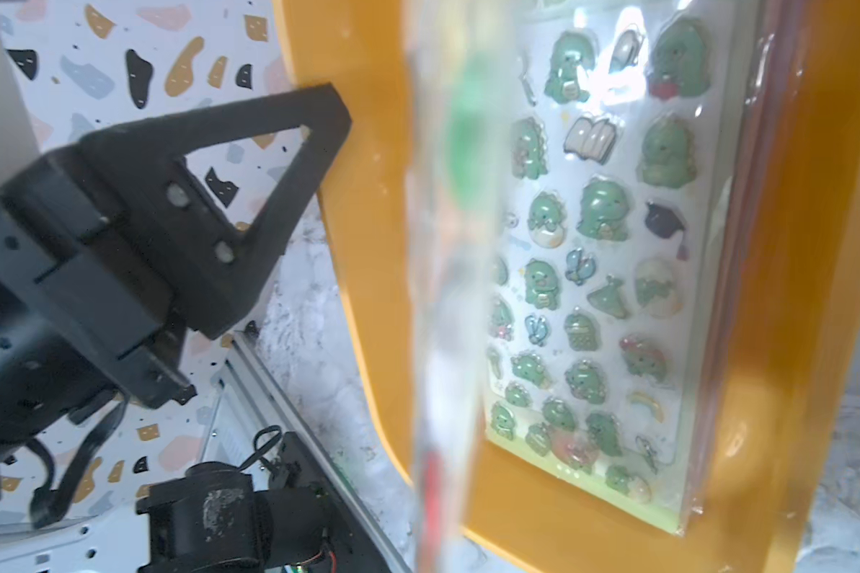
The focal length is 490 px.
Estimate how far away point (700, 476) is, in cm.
18.2
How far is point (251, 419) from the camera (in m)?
0.614
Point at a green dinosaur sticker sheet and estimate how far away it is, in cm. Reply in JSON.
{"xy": [640, 20], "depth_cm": 13.7}
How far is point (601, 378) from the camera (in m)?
0.188
